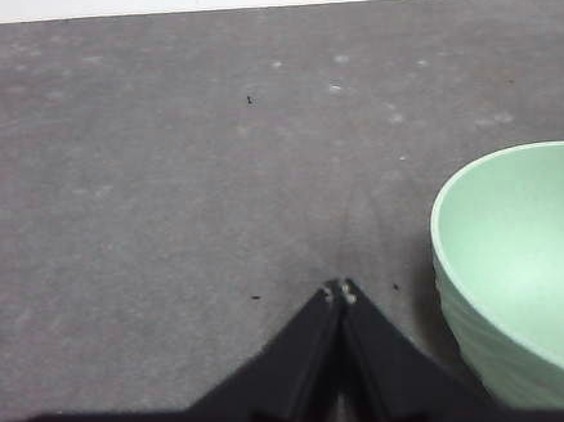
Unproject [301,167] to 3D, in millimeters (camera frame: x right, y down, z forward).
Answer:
(14, -31, 422)

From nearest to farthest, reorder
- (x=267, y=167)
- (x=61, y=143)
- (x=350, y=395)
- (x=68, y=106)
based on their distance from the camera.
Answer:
(x=350, y=395) < (x=267, y=167) < (x=61, y=143) < (x=68, y=106)

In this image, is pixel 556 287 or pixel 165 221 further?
pixel 165 221

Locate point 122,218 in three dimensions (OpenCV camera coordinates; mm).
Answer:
(-101, 4, 389)

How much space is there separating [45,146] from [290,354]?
432 millimetres

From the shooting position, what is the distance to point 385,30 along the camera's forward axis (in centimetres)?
65.9

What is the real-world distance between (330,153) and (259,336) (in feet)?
0.599

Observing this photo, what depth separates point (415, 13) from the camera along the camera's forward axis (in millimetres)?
702

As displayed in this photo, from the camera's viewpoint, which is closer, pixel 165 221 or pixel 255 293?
pixel 255 293

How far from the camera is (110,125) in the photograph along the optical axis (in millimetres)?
503

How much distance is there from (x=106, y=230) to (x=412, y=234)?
18.9 cm

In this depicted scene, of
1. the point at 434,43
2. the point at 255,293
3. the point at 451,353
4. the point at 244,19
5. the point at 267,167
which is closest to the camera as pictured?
the point at 451,353

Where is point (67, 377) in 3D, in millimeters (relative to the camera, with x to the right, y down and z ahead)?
(-98, 77, 287)

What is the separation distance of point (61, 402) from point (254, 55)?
0.427m

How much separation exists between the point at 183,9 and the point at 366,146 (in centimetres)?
42.7

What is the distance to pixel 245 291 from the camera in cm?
32.2

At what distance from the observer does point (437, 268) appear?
0.217 meters

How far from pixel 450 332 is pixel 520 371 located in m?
0.100

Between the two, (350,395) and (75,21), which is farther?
(75,21)

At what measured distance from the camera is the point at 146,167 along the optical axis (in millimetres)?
439

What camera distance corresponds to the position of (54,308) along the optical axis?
32.5cm

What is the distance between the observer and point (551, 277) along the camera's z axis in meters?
0.284

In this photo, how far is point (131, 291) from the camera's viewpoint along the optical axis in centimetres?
33.1
